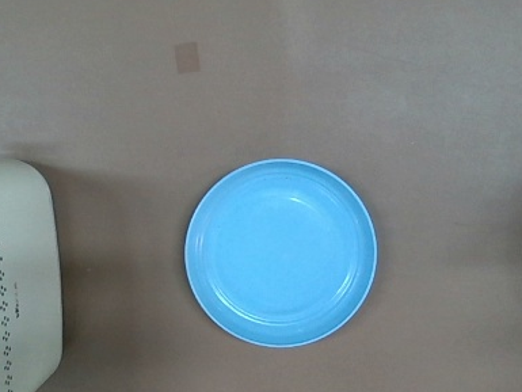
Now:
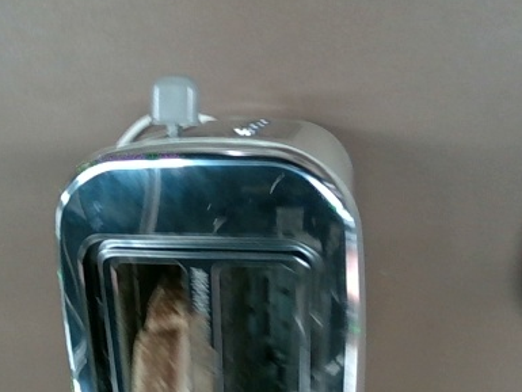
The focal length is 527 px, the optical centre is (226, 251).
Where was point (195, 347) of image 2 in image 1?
out of view
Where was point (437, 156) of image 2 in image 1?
[113, 185]
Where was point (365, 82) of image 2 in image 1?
[62, 135]
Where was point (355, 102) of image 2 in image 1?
[57, 148]
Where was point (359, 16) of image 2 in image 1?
[54, 92]
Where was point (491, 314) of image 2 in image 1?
[164, 297]
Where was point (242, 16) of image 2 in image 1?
out of view
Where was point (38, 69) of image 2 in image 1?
out of view
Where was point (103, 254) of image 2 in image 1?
out of view
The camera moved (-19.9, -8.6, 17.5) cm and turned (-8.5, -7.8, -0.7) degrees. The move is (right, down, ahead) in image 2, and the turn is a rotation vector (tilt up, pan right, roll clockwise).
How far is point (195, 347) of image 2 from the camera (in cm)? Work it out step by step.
In image 1: out of view, so can't triangulate
Estimated depth ≈ 26.2 cm
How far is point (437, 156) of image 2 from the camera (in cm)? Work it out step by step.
In image 1: (113, 185)
Lens distortion: small
With the camera's turn undone = (113, 185) rotated by (8.5, 7.8, 0.7) degrees = (186, 105)
Parallax in x = 186 − 437 = -251 px
Pixels from centre = 186 − 226 = -40 px
Depth = (focal length × move right − pixels from centre × move ahead) / parallax = (527 × (-19.9) − (-40) × 17.5) / (-251) = (-10487.3 − (-700)) / (-251) = -9787.3 / (-251) = 39.0 cm
